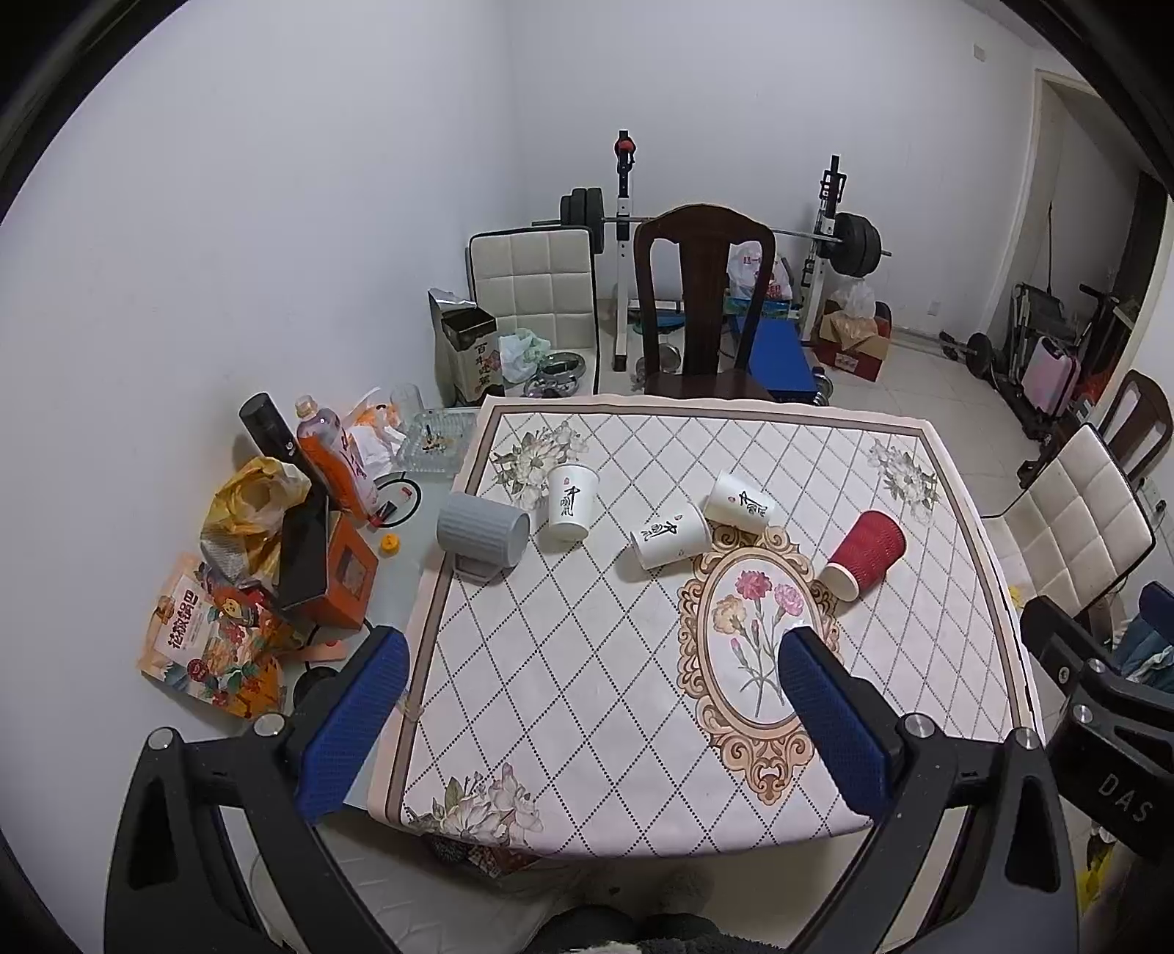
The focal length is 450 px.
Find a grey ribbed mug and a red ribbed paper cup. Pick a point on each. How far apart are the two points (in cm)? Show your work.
Grey ribbed mug: at (475, 528), depth: about 55.6 cm
Red ribbed paper cup: at (874, 544), depth: about 50.5 cm
Difference in the image plane: about 51.9 cm
Depth difference = 55.6 - 50.5 = 5.1 cm
Total distance = sqrt(difference in the image plane^2 + depth difference^2) = sqrt(51.9^2 + 5.1^2) = 52.1 cm
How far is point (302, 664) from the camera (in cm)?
51.5
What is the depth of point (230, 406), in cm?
47.7
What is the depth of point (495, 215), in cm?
149.9
